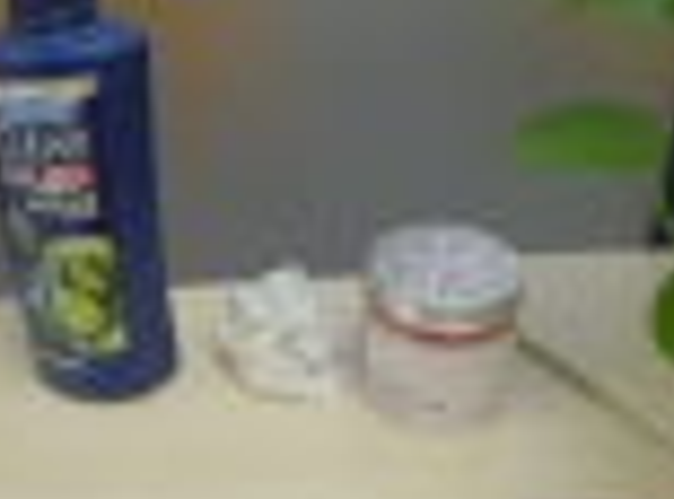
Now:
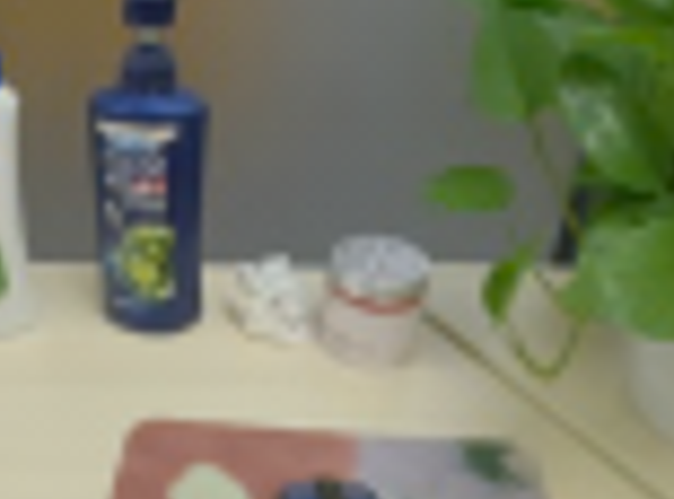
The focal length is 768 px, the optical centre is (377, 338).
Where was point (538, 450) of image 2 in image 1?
out of view
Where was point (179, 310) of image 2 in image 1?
[140, 365]
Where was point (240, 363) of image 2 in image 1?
[243, 437]
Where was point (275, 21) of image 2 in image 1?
out of view
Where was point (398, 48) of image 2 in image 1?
out of view
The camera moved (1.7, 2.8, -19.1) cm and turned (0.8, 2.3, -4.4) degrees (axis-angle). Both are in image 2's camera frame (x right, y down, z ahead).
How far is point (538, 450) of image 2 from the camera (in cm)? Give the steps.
Same point in image 1: out of view, so can't triangulate
Depth by eye ~ 49.2 cm
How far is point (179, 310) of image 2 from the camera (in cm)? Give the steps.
Same point in image 1: (140, 365)
Lens distortion: too large to triangulate
Depth by eye ~ 52.7 cm
